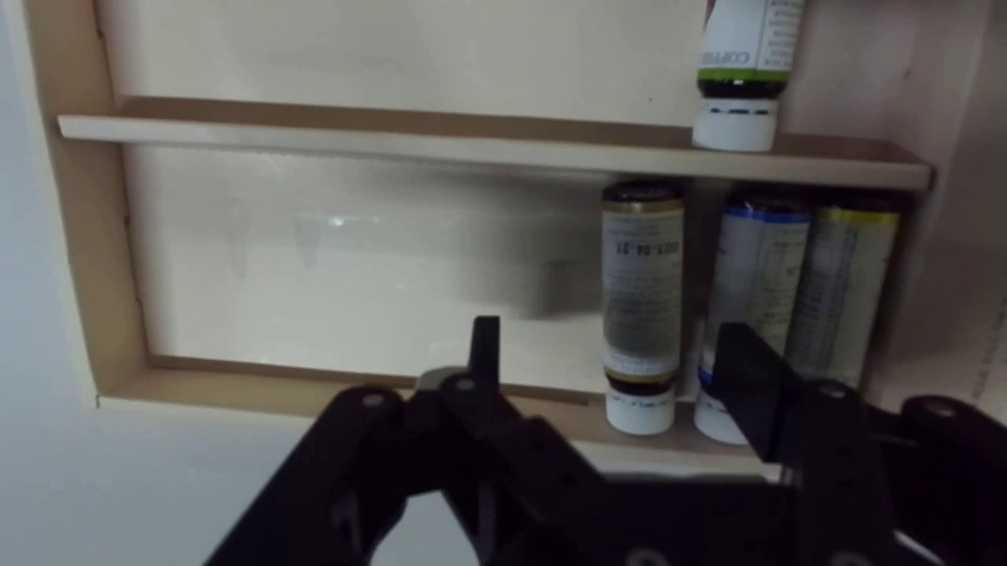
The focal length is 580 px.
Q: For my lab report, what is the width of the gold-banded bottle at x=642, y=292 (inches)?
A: roughly 0.9 in
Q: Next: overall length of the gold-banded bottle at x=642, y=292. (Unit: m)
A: roughly 0.081 m
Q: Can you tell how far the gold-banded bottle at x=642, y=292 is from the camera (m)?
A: roughly 0.171 m
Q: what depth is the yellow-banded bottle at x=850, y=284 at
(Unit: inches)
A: roughly 6.5 in
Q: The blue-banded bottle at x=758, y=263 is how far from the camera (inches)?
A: roughly 6.5 in
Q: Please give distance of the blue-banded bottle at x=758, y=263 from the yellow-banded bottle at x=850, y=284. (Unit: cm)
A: roughly 2.7 cm
